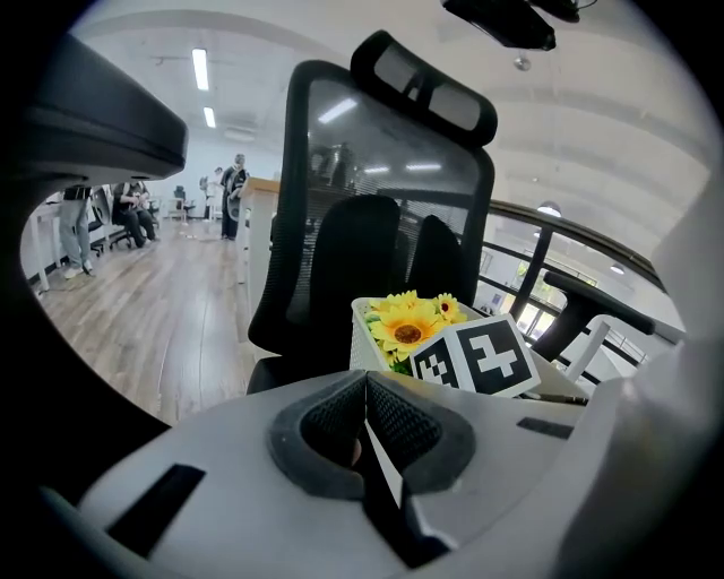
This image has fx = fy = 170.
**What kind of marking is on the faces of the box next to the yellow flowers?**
Black and white blocky squares, like a printed marker code.

**distance camera the basket near (x=365, y=338)
[centimetres] Roughly is fine. Digits only.**
19

**What's the spatial distance between the spot at (x=414, y=230) and the basket near (x=365, y=338)? [centimetres] Roughly is fine. Digits only.**
21

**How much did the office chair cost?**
I can't tell the chair's price from the photo.

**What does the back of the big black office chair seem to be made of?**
It seems to be made of see-through mesh stretched over a dark frame.

**Tell me how far into the scene the spot at (x=227, y=378) sits, measured from the camera. [centimetres] Roughly is fine. Digits only.**
61

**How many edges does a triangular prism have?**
A triangular prism has nine edges.

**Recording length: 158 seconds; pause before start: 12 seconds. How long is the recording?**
158 seconds

